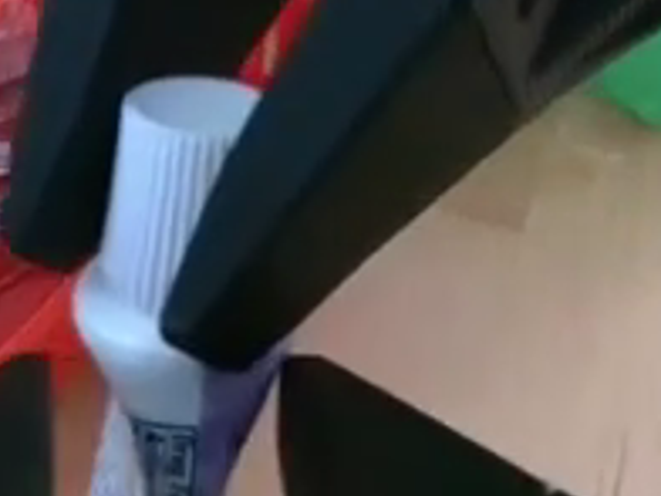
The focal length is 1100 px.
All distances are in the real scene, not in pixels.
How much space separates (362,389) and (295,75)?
2.8cm

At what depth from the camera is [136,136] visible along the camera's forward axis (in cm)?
9.6

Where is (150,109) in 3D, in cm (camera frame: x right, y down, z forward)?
(-1.6, -1.2, 9.7)

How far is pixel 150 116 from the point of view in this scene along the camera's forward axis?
0.10 m

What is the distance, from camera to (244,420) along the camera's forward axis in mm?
109

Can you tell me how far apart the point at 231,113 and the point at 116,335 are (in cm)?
2.3

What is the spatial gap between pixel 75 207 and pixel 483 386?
15.6cm

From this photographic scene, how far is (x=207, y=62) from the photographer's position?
0.11m

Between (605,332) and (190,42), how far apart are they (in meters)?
0.16

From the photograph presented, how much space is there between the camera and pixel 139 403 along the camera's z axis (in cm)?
10.2

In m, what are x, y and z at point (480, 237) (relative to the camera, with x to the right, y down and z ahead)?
(0.032, -0.002, 0.262)

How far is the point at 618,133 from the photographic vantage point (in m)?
0.28

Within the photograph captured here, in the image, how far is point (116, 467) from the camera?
111 mm

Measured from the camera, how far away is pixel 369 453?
8.4 centimetres

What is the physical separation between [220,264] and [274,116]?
0.043ft

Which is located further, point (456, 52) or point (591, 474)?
point (591, 474)

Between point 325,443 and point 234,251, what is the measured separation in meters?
0.02

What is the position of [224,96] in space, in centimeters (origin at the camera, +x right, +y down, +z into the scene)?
(-1.0, -1.4, 10.4)

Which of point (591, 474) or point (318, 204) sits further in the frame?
point (591, 474)

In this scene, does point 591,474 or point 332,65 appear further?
point 591,474

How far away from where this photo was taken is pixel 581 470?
23.6cm
